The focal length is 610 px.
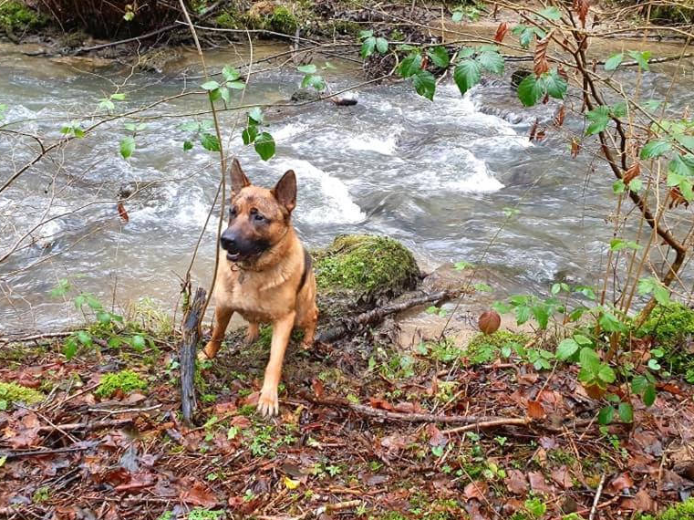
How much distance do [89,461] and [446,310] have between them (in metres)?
3.46

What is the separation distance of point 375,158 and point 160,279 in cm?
456

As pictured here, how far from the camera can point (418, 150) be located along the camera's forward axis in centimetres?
1021

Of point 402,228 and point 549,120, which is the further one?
point 549,120

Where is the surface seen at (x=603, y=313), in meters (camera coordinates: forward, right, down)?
(2.94, 1.24, 0.26)

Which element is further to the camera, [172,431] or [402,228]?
[402,228]

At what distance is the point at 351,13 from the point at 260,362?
38.6 feet

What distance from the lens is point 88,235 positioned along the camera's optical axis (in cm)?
681

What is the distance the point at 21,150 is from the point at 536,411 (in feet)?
28.1

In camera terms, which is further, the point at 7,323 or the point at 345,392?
the point at 7,323

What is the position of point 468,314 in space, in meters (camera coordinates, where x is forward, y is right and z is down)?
(5.78, 1.15, 0.51)

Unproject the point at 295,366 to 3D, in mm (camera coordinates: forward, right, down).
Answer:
(4358, -366, 750)

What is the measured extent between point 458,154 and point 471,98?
10.2 feet

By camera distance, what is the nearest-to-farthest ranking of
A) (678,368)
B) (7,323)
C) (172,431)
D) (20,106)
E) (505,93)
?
(172,431) → (678,368) → (7,323) → (20,106) → (505,93)

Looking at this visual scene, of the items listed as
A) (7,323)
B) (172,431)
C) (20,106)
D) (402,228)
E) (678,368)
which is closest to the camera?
(172,431)

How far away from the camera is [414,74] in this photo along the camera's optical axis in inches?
106

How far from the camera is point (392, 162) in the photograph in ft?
32.2

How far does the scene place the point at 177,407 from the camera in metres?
3.70

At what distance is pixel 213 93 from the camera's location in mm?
3027

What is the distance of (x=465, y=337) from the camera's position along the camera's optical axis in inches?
209

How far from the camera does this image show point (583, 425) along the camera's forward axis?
3516 millimetres

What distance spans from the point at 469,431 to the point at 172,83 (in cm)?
1063

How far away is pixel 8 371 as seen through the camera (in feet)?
13.4
